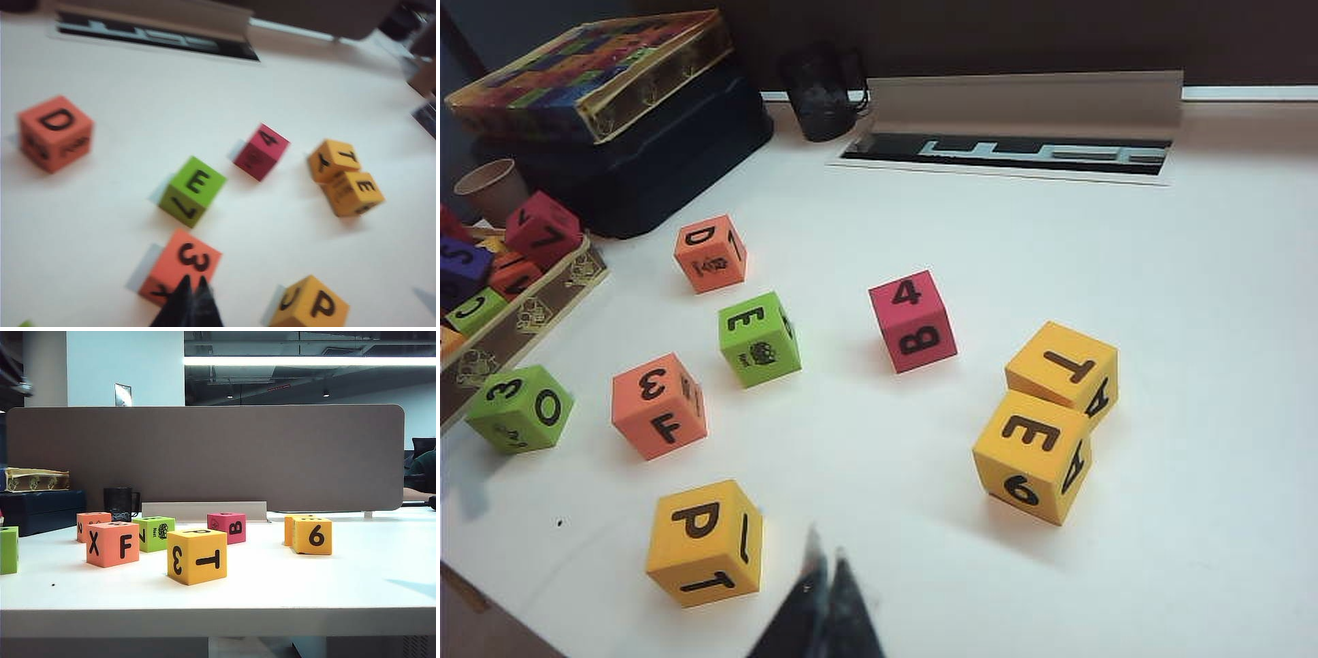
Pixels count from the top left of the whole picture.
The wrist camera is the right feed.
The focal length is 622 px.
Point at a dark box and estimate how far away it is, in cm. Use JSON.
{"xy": [648, 164], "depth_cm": 73.0}
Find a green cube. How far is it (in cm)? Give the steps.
Pixel: (520, 407)
Endpoints: (489, 380), (557, 441)
Span in the image = √((557 − 489)² + (441 − 380)²) = 91 px
Actual span ≈ 7.7 cm
Depth = focal length × actual span / span in the image = 622 × 7.7 / 91 = 52.6 cm
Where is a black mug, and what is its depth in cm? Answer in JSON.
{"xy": [822, 91], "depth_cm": 78.6}
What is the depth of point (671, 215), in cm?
77.3
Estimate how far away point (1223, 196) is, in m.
0.54
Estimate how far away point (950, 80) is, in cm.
72.5
